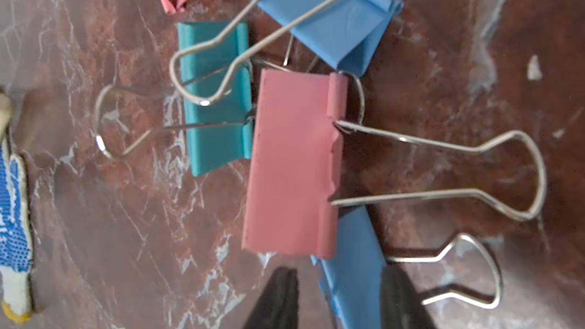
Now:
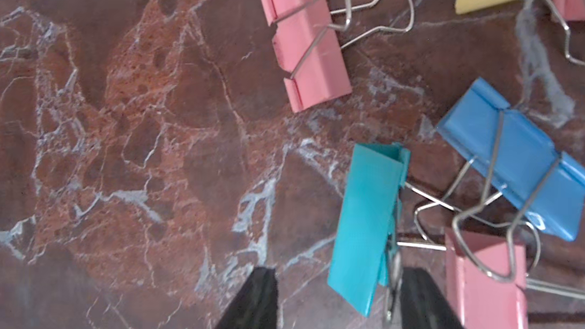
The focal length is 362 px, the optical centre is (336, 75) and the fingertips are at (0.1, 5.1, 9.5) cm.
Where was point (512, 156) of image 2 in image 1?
out of view
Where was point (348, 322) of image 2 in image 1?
[241, 197]
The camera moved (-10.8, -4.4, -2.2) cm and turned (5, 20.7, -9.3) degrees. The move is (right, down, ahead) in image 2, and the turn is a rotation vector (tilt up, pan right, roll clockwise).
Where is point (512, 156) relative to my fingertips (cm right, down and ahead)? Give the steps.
In image 1: out of view, so can't triangulate
Estimated depth: about 12.3 cm
Right of the camera: about 6.0 cm
Down from the camera: about 2.6 cm
Offset = (right, down, depth) - fingertips = (6.0, 2.6, 12.3) - (0.1, 5.1, 9.5) = (5.9, -2.5, 2.8) cm
Between the fingers? no
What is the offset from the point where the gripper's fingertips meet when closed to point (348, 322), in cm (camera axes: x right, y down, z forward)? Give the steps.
In image 1: (241, 197)
Lens distortion: small
Corrected for the turn = (241, 197) rotated by (-5, -20.7, 9.3) degrees = (44, 229)
Shift in x = 44 - 348 = -304 px
Pixels from centre = 44 - 336 = -292 px
Depth = (focal length * move right - pixels from centre * move ahead) / shift = (362 * (-10.8) - (-292) * (-2.2)) / (-304) = (-3909.6 - 642.4) / (-304) = -4552 / (-304) = 15.0 cm
Right of the camera: about 0.5 cm
Down from the camera: about 9.6 cm
Offset = (right, down, depth) - fingertips = (0.5, 9.6, 15.0) - (0.1, 5.1, 9.5) = (0.4, 4.5, 5.5) cm
Between the fingers? no
